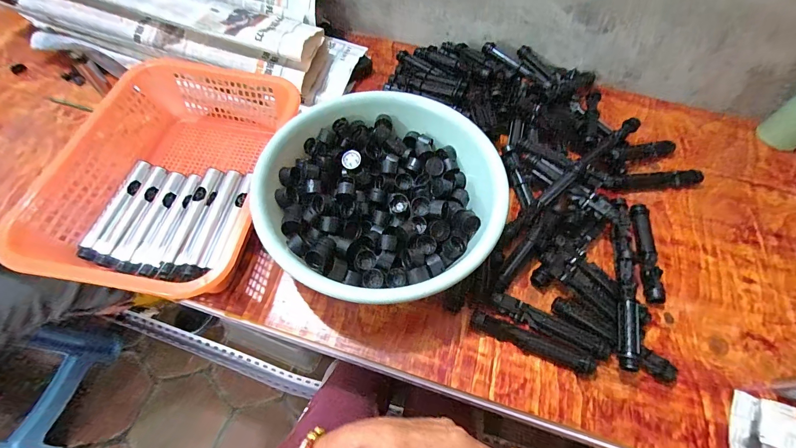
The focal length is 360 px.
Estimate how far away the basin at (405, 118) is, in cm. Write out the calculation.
Edges: (247, 201), (509, 199)
Real span ≈ 34.7 cm
Span in the image = √((509 - 247)² + (201 - 199)²) = 262 px
Distance = focal length × real span / span in the image = 360 × 34.7 / 262 = 47.7 cm
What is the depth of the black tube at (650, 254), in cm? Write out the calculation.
Edges: (638, 203), (655, 304)
Real span ≈ 14.1 cm
Span in the image = √((655 - 638)² + (304 - 203)²) = 102 px
Distance = focal length × real span / span in the image = 360 × 14.1 / 102 = 49.8 cm
